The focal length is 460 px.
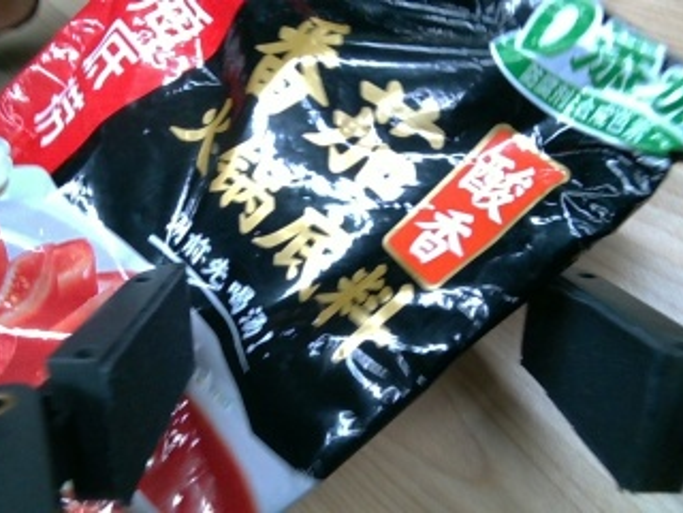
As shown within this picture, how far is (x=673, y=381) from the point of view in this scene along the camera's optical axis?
0.218 feet

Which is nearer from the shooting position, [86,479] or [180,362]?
[86,479]

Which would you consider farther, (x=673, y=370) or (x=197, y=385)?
(x=197, y=385)

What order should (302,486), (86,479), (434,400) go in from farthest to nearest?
(434,400)
(302,486)
(86,479)

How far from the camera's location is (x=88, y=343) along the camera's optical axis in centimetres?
6.6

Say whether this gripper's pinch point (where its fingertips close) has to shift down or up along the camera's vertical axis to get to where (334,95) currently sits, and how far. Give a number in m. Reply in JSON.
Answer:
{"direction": "up", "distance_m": 0.044}

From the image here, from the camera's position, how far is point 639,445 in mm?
72

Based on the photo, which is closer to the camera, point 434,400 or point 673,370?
point 673,370

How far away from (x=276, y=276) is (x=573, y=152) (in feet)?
0.20

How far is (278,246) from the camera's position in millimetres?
93

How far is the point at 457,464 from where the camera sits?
11.8 cm

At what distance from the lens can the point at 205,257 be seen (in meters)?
0.10

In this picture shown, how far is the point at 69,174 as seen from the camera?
0.13 metres

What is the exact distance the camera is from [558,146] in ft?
0.29

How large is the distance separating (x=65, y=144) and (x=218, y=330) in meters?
0.08

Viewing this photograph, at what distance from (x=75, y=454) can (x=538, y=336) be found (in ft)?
0.28

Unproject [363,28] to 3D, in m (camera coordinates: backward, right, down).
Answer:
(-0.105, 0.005, -0.051)

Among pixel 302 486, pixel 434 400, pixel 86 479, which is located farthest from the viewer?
pixel 434 400

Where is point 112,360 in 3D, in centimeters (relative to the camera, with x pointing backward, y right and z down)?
(-6.2, -3.2, 1.4)

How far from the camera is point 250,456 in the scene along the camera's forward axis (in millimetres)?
88

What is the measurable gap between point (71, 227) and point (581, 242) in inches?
5.07

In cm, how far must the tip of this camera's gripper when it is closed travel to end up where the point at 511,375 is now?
5.0

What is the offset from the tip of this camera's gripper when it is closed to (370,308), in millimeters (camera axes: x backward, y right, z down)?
(26, 2, 1)

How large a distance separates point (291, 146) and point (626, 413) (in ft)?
0.26

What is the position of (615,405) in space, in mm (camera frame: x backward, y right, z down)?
(-77, 44, 24)

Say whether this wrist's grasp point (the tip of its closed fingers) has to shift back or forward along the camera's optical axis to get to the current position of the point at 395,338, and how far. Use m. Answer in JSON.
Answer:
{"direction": "back", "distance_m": 0.029}

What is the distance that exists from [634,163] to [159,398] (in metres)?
0.09
